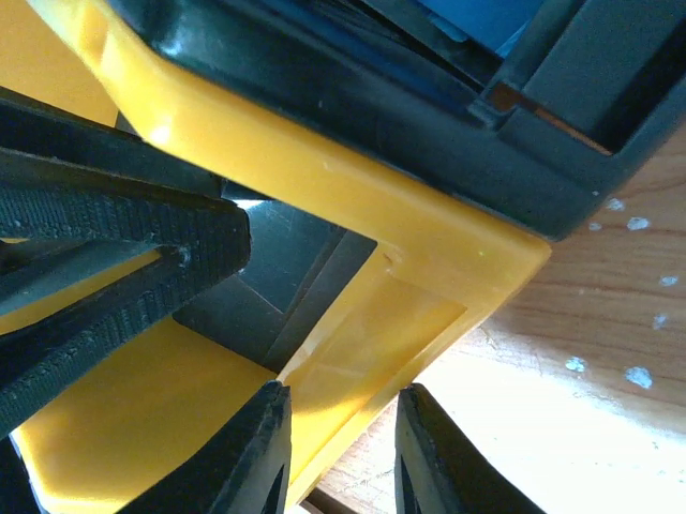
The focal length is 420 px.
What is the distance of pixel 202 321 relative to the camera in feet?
0.548

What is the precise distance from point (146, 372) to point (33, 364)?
69 mm

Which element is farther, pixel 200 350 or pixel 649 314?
pixel 200 350

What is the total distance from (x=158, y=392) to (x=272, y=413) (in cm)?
8.3

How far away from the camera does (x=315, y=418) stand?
0.321 feet

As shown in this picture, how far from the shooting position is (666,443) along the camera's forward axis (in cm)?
9.0

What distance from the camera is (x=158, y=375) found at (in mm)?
144

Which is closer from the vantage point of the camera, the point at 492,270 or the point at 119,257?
the point at 492,270

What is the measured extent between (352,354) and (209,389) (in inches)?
3.20

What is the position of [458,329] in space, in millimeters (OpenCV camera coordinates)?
(21, 14, 77)

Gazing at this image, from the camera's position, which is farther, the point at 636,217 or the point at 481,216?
the point at 636,217

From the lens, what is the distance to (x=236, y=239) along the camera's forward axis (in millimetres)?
92

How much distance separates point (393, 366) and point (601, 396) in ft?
0.168

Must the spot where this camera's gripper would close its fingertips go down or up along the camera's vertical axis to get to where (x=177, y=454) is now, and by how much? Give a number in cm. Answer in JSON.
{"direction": "down", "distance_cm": 2.5}

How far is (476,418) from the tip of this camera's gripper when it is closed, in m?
0.044

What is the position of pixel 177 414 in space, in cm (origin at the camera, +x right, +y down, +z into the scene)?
(-5.2, 5.0, 13.1)

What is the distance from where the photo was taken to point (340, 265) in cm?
13.1

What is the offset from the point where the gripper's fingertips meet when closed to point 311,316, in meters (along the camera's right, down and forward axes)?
(-0.012, -0.012, 0.047)

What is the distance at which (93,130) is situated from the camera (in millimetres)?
95

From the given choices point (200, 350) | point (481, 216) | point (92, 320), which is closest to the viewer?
point (481, 216)

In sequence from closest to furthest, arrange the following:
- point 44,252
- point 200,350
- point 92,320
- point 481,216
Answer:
1. point 481,216
2. point 92,320
3. point 44,252
4. point 200,350

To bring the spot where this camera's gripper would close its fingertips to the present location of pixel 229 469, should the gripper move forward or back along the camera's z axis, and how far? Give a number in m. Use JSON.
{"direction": "back", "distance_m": 0.041}

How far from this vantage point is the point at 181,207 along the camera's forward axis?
0.265 ft

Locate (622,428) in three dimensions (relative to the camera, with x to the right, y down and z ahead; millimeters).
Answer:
(64, 40, 95)

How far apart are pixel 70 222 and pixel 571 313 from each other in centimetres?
10.4

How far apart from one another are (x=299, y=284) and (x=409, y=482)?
7.5 centimetres

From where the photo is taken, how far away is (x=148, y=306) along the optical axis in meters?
0.086
